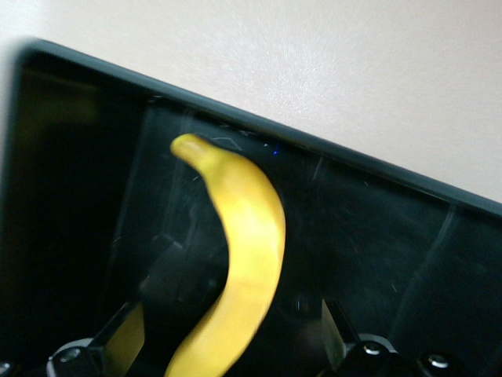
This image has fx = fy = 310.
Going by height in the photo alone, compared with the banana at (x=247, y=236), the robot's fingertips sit lower.
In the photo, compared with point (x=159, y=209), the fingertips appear lower.
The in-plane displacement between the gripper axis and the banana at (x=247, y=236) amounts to 7 mm right and 36 mm up.
